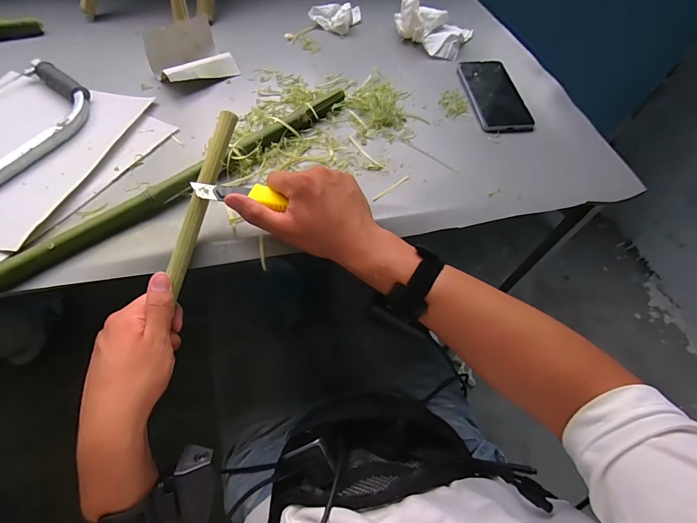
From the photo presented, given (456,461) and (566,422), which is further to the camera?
(456,461)

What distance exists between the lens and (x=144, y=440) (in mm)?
277

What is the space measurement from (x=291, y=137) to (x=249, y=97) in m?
0.142

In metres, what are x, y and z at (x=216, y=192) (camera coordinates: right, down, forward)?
(-0.133, -0.069, 0.348)

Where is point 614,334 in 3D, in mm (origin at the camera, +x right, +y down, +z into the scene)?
(1050, 289, 1418)

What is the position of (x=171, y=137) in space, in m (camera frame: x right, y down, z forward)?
(-0.234, -0.163, 0.456)

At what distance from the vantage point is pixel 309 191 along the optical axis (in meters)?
0.333

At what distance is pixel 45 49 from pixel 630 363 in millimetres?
1933

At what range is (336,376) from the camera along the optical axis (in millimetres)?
581

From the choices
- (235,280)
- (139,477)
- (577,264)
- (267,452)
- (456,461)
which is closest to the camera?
(139,477)

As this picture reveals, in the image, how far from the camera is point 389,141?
47.8cm

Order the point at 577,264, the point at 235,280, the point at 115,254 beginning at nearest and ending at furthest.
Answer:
the point at 115,254
the point at 235,280
the point at 577,264

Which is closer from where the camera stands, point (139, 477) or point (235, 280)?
point (139, 477)

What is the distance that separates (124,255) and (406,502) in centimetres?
36.8

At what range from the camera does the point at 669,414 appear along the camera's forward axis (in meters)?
0.249

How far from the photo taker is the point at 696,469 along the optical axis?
21.5 centimetres

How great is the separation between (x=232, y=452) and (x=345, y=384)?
193 millimetres

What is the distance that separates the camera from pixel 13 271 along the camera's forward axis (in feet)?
1.042

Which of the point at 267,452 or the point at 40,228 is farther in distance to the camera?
the point at 267,452

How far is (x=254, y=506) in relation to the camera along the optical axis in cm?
44.7

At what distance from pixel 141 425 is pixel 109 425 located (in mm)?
24

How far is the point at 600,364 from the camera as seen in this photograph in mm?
289

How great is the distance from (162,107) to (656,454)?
0.628m
